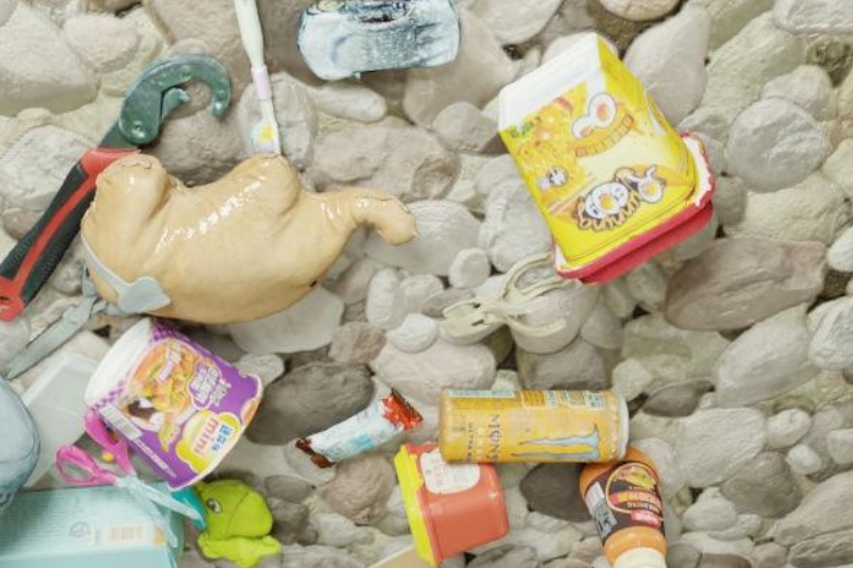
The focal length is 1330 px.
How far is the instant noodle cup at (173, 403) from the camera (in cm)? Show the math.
Opposite edges: (107, 351), (235, 446)
Actual span ≈ 12.0 cm
Apparent span = √((235 - 107)² + (446 - 351)²) = 159 px
Depth = focal length × actual span / apparent span = 1330 × 12.0 / 159 = 100.4 cm
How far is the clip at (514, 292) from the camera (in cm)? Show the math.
Opposite edges: (444, 333), (552, 265)
Actual span ≈ 9.5 cm
Apparent span = √((552 - 444)² + (333 - 265)²) = 128 px
Depth = focal length × actual span / apparent span = 1330 × 9.5 / 128 = 98.7 cm
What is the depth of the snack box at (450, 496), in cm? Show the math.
Opposite edges: (411, 443), (440, 564)
Actual span ≈ 10.2 cm
Apparent span = √((440 - 411)² + (564 - 443)²) = 124 px
Depth = focal length × actual span / apparent span = 1330 × 10.2 / 124 = 109.4 cm
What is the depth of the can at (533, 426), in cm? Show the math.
Opposite edges: (437, 426), (628, 426)
Actual span ≈ 15.2 cm
Apparent span = 628 - 437 = 191 px
Depth = focal length × actual span / apparent span = 1330 × 15.2 / 191 = 105.8 cm
